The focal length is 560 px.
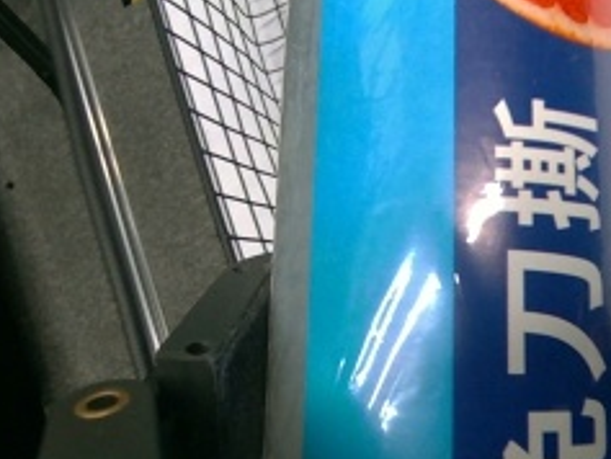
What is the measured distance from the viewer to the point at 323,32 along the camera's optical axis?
74 millimetres

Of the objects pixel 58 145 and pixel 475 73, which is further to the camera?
pixel 58 145

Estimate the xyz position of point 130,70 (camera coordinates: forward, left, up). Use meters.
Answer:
(1.200, 0.340, 0.314)

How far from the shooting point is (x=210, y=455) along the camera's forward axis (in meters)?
0.073

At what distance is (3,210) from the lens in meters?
1.391

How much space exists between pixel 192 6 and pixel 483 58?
0.158m

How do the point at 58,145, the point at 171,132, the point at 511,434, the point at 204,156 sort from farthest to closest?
the point at 58,145, the point at 171,132, the point at 204,156, the point at 511,434

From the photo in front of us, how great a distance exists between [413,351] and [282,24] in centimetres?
20.8

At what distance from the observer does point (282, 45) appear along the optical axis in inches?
9.44

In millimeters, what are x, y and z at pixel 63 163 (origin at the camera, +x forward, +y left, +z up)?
(1303, 509, 138)

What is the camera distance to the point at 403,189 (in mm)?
64

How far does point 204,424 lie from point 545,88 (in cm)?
5.9

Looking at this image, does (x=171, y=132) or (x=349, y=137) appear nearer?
(x=349, y=137)

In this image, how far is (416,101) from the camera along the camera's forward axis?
2.59 inches

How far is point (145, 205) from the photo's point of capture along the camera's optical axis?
1156 millimetres

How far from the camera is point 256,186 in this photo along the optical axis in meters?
0.188

